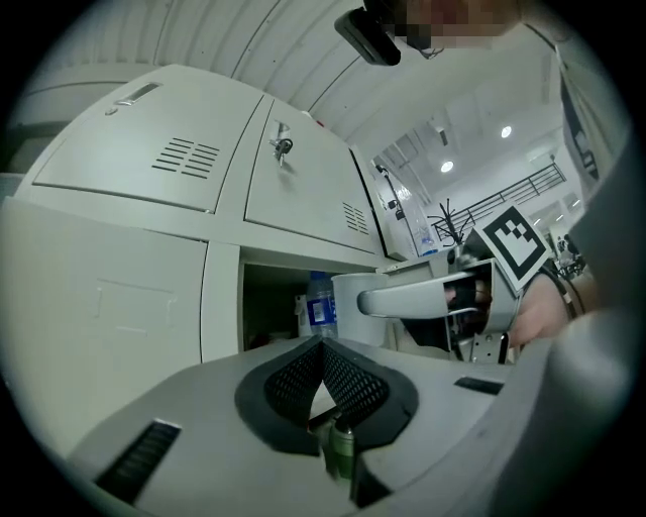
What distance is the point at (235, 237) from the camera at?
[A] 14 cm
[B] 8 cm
A
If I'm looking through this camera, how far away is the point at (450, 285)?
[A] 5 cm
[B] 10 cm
B
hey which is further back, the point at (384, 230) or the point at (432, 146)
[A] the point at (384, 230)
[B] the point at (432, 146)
B
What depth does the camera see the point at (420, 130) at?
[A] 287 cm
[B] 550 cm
A
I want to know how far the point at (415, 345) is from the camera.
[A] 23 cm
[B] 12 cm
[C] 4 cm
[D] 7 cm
A
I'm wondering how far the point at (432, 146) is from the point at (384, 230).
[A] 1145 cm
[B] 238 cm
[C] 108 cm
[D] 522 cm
D
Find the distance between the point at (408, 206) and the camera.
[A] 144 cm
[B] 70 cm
B
